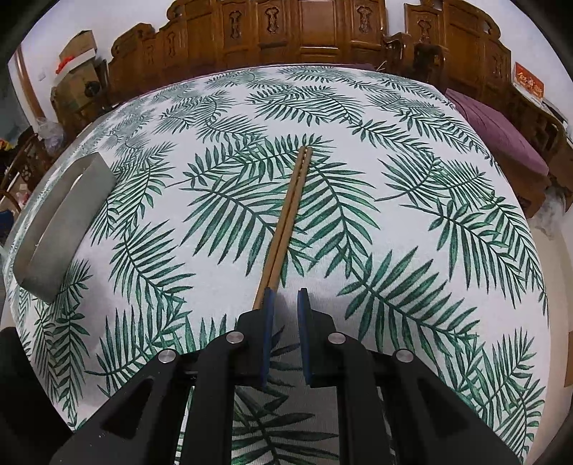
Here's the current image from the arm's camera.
Q1. Find the distance between the spot at pixel (244, 272) and the camera.
Options: 5.8 inches | 3.1 inches | 1.7 inches | 10.8 inches
A1. 5.8 inches

Q2. Could you tell me how far apart the spot at pixel (389, 328) and the spot at pixel (397, 221) really are?
Options: 3.3 inches | 1.5 inches
A2. 3.3 inches

Q3. I'd like to know the distance between the spot at pixel (138, 110) and the spot at pixel (396, 301).
Options: 45.9 inches | 29.2 inches
A3. 29.2 inches

Q4. How far away does the spot at pixel (396, 342) sit from the point where this was shot?
Options: 4.4 inches | 10.7 inches | 2.8 inches | 6.8 inches
A4. 4.4 inches

Q5. How far into the scene is the spot at pixel (389, 328), counting from the camera?
Options: 2.7 inches | 4.6 inches | 7.8 inches
A5. 4.6 inches

